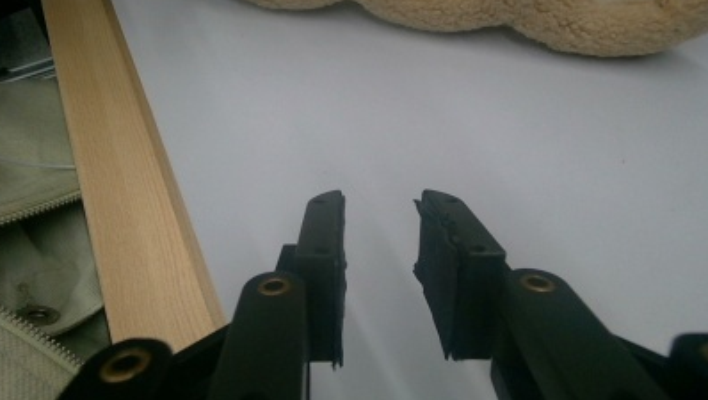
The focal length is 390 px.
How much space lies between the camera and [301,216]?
0.167 meters

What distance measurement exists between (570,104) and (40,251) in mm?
286

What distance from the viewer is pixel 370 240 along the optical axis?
0.162 metres

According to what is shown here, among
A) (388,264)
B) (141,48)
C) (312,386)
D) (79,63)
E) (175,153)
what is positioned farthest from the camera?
(79,63)

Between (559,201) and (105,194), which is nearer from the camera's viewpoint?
(559,201)

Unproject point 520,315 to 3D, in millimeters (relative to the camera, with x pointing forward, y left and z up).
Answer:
(63, -27, -19)

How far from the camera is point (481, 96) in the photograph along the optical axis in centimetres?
19.7

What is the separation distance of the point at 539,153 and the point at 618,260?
5.6 cm

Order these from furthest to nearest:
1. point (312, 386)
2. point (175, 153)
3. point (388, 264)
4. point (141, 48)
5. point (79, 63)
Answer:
point (79, 63) > point (141, 48) > point (175, 153) > point (388, 264) > point (312, 386)

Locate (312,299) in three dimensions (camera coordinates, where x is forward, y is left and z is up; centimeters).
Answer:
(7.4, 0.8, -1.9)

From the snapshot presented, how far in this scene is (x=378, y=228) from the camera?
0.165 metres

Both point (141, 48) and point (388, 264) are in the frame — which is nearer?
point (388, 264)

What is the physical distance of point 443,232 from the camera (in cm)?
8.3

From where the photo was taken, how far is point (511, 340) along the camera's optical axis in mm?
69

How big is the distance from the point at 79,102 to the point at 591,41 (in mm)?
282

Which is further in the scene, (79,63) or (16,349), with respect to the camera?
(79,63)

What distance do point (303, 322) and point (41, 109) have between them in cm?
28.5

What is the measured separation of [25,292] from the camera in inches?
7.50

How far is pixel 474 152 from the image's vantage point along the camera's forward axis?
182mm

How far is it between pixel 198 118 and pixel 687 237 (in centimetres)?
22.6

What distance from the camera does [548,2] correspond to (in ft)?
0.613

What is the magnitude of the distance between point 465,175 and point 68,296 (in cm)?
20.7

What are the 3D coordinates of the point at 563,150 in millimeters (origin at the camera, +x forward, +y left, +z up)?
(183, -99, 24)
